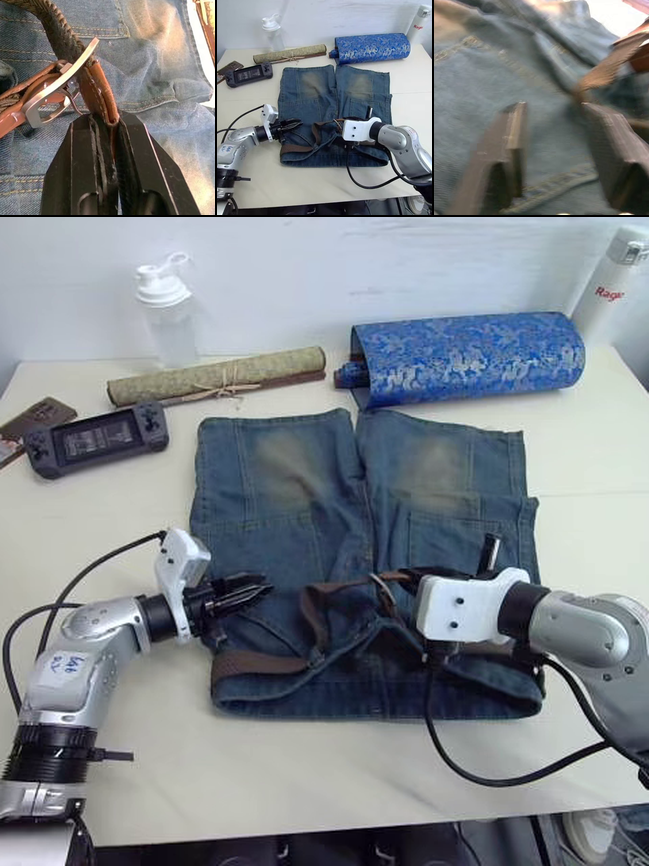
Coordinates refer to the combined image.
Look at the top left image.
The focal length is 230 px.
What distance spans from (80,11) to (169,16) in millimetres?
185

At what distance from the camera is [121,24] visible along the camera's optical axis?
0.265 metres

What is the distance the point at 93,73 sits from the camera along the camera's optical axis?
83 mm

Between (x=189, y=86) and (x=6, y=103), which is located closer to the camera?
(x=6, y=103)

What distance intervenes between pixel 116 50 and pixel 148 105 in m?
0.066

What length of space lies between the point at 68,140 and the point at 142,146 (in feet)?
0.073

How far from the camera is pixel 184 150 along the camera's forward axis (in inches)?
11.95

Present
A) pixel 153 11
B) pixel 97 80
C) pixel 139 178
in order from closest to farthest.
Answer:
pixel 139 178 < pixel 97 80 < pixel 153 11

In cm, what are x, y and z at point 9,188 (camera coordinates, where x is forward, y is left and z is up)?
(11.6, 5.1, -4.2)

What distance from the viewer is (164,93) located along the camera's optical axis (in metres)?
0.273

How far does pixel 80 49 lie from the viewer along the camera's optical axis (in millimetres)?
91

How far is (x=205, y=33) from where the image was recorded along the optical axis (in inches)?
19.70

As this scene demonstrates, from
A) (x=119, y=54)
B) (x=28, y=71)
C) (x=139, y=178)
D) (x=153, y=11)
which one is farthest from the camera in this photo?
(x=153, y=11)

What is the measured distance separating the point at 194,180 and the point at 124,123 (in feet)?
0.906

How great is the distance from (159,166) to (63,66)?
0.171 feet

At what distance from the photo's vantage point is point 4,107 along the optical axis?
0.085m

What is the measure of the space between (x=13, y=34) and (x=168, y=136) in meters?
0.195

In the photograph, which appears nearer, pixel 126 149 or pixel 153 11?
pixel 126 149

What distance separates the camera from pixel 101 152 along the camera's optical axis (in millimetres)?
70

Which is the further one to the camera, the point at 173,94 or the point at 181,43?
the point at 181,43

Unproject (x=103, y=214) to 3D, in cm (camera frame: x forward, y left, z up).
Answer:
(6.4, 0.1, -2.9)

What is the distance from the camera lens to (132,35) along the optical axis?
274mm

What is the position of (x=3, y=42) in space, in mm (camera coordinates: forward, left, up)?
(145, 67, 42)
